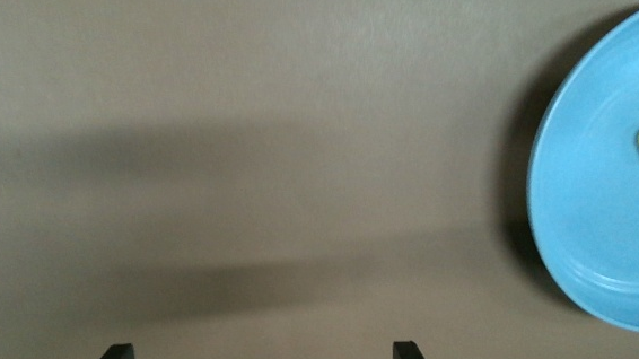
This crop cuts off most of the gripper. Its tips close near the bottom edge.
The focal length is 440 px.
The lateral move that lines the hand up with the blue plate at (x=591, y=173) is 18.8 centimeters right.
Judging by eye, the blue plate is 25.6 centimeters from the camera.
